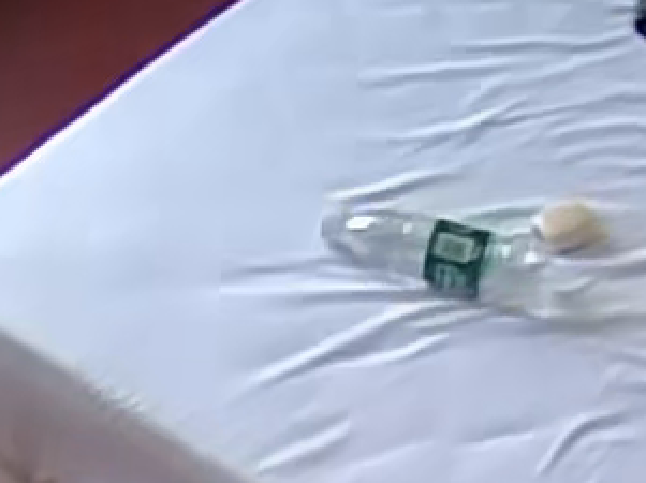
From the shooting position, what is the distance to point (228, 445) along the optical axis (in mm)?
1192

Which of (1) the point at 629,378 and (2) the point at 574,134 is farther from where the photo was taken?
(2) the point at 574,134

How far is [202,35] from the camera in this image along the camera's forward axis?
4.752 ft

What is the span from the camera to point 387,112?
1.425 m

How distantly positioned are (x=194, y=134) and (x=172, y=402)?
28.4 centimetres

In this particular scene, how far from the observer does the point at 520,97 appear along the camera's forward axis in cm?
145.1

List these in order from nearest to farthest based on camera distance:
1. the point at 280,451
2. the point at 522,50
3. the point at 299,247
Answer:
the point at 280,451
the point at 299,247
the point at 522,50

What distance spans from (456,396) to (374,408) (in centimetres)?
7.3

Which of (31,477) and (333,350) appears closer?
(333,350)

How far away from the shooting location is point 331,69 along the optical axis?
1.448m

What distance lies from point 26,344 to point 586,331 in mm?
496

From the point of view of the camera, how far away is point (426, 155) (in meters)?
1.398

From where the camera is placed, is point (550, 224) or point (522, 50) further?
point (522, 50)

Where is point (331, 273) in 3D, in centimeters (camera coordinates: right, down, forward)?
(0.8, 2.9, 129.9)

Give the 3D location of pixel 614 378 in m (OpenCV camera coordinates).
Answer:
(0.259, 0.122, 1.246)

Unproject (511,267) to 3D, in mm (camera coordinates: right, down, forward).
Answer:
(172, 24, 1280)

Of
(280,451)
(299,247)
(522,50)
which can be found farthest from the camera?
(522,50)

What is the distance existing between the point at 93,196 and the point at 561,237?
1.426 feet

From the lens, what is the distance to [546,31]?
59.55 inches

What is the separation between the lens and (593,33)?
4.931 feet

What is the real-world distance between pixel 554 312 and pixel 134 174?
1.342 ft

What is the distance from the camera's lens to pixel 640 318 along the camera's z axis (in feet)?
4.211

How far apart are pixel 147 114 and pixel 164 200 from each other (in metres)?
0.114
